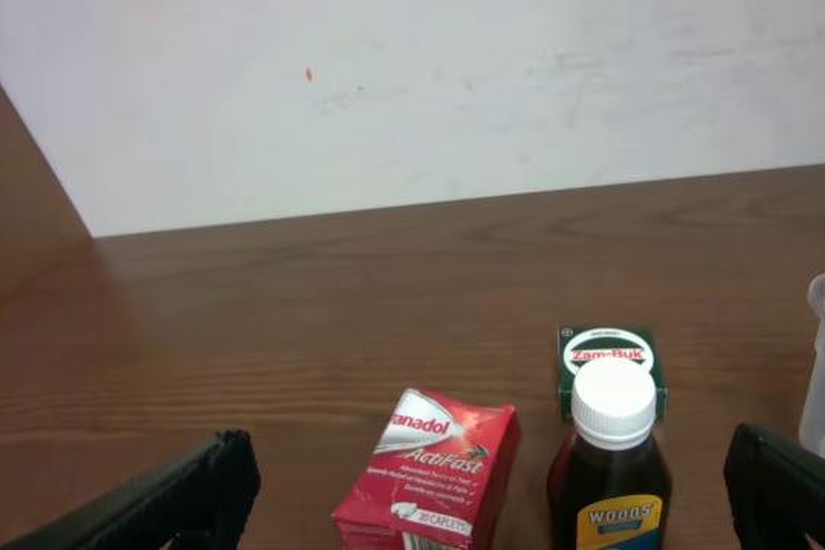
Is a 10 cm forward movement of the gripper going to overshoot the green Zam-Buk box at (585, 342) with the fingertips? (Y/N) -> N
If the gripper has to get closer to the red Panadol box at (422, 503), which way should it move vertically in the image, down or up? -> down
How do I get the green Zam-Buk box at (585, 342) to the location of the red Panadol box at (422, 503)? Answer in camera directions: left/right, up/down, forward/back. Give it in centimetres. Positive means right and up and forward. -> (-9.8, -6.4, -9.5)
